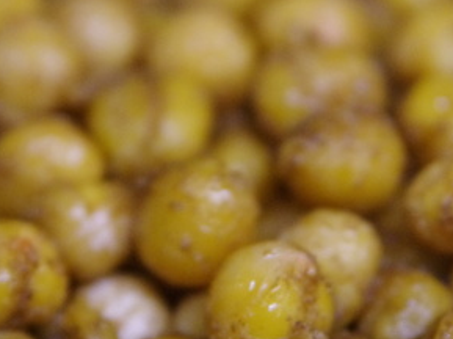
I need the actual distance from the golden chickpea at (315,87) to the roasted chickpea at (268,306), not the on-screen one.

I'd say 2.6 cm.

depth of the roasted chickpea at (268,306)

10.6 cm from the camera.

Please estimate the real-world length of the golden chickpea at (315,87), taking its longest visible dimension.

Roughly 1.1 cm.

